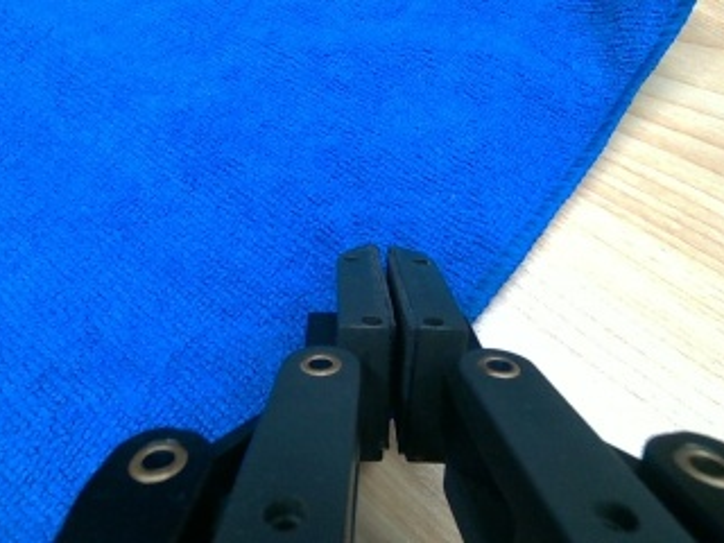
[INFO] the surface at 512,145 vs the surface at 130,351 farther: the surface at 512,145
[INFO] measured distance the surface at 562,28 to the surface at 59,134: 0.18 m
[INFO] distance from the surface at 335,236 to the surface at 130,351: 0.06 m
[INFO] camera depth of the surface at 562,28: 0.17 m
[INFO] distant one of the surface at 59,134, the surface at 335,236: the surface at 59,134
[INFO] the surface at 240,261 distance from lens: 0.13 m
